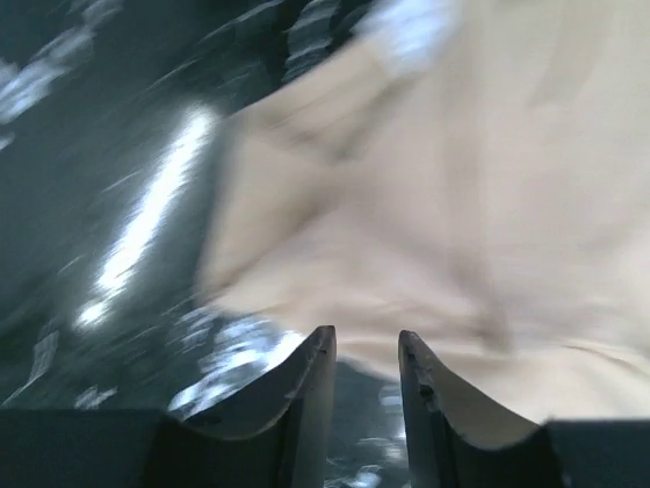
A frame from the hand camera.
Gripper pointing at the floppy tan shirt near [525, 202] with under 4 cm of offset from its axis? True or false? false
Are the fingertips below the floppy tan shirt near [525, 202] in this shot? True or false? True.
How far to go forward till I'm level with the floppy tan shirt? Looking down the gripper's axis, the fingertips are behind the floppy tan shirt by 10.3 cm.
